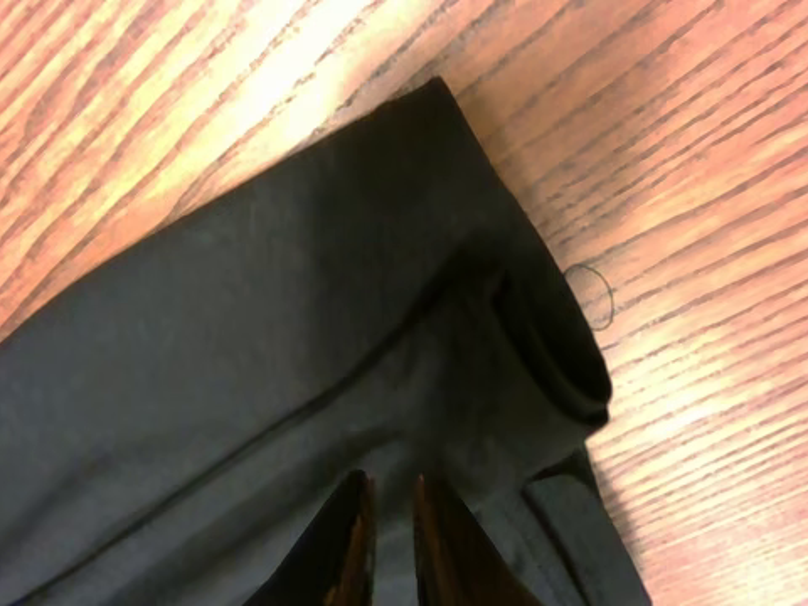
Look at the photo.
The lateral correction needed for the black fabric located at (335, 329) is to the left.
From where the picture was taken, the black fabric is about 16.5 centimeters away.
